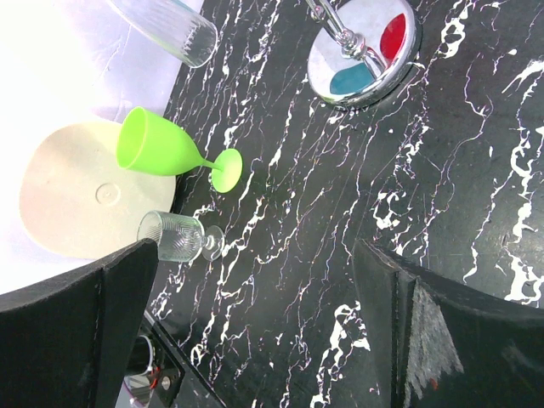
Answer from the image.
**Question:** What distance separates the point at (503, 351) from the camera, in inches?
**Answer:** 2.3

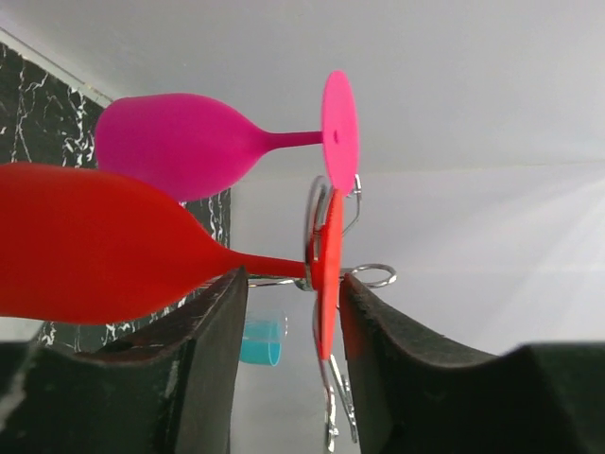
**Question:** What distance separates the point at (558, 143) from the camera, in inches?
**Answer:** 29.4

